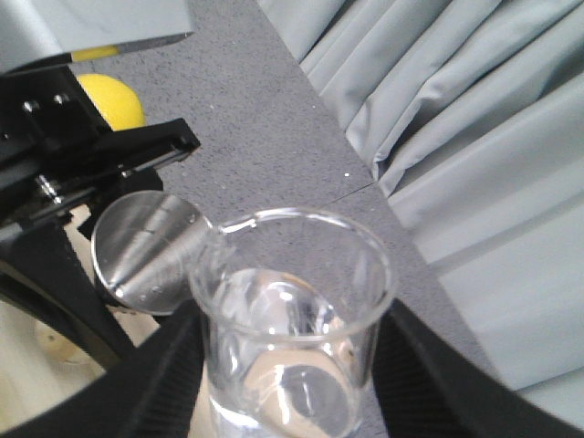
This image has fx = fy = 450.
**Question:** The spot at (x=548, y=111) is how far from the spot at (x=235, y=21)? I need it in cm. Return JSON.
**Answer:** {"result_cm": 38.8}

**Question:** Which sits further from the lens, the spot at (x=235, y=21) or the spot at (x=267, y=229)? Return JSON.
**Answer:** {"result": "spot at (x=235, y=21)"}

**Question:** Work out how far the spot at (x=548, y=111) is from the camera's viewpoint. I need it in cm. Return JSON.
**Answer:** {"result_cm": 44.7}

